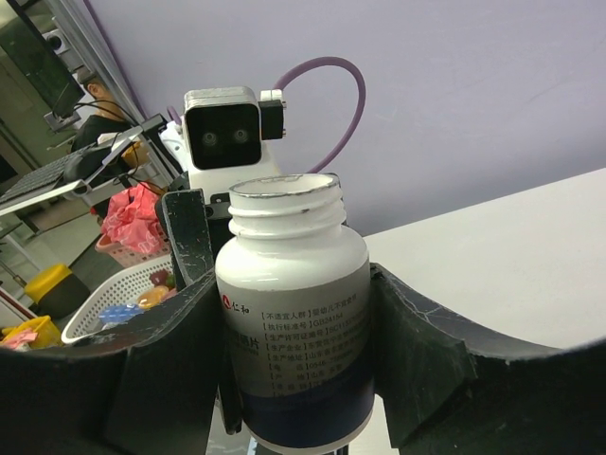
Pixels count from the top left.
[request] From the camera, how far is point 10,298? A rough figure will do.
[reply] Approximately 276 cm
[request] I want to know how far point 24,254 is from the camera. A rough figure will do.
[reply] Approximately 363 cm
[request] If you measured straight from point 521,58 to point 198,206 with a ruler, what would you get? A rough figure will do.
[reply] Approximately 65 cm
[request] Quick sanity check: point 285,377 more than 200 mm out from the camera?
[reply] No
